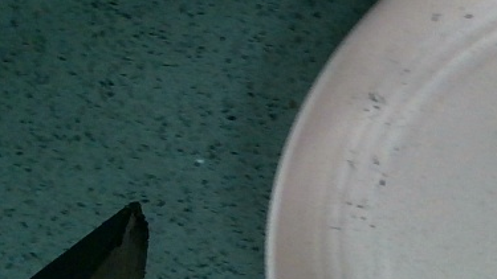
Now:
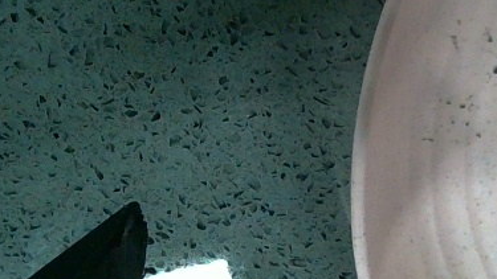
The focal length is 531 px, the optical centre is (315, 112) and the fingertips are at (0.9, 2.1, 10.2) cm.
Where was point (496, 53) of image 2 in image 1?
[381, 171]
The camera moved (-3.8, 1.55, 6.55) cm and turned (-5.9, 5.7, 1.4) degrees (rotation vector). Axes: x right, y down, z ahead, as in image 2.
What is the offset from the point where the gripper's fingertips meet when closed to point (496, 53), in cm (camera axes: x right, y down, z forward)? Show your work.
Same point in image 1: (381, 171)
Lens distortion: small
With the camera's turn undone = (381, 171) rotated by (5.9, -5.7, -1.4) degrees = (328, 115)
Parallax in x = 328 - 496 = -168 px
Pixels from centre = 328 - 315 = 13 px
Depth = (focal length · move right - pixels from centre · move ahead) / parallax = (531 · (-3.8) - 13 · 6.55) / (-168) = (-2017.8 - 85.15) / (-168) = -2102.95 / (-168) = 12.5 cm
Right of the camera = (x - centre x) · depth / focal length = (496 - 315) · 12.5 / 531 = 4.3 cm
Down from the camera = (y - centre y) · depth / focal length = (53 - 112) · 12.5 / 531 = -1.4 cm
Offset = (right, down, depth) - fingertips = (4.3, -1.4, 12.5) - (0.9, 2.1, 10.2) = (3.4, -3.5, 2.3) cm
Between the fingers? no
